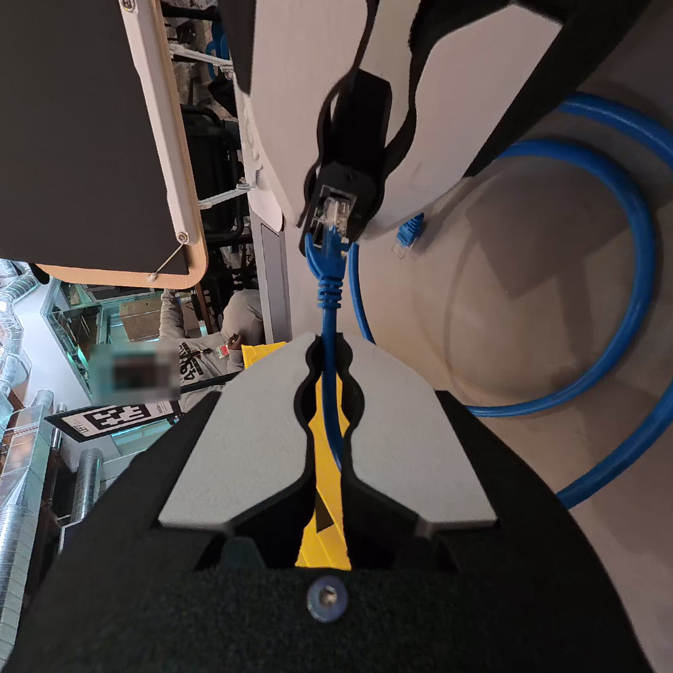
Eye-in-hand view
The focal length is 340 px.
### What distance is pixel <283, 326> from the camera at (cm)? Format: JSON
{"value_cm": 60.7}

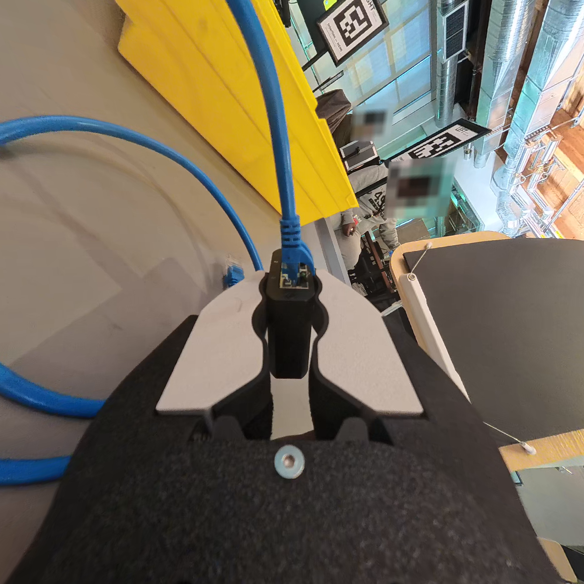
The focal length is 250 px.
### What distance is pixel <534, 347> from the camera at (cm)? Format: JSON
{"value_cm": 35.7}

